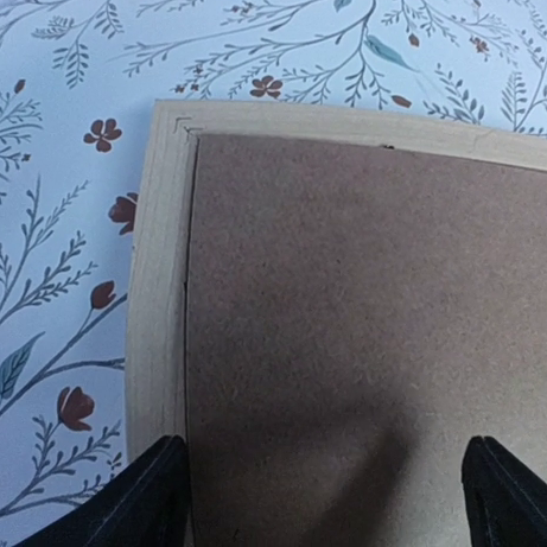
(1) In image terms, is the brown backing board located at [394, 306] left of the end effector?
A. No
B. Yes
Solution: A.
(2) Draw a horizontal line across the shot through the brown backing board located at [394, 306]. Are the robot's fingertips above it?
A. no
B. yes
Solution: A.
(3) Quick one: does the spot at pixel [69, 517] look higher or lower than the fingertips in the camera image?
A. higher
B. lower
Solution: B.
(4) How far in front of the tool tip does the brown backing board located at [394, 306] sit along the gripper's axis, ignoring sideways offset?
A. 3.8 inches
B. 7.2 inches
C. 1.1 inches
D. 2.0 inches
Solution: D.
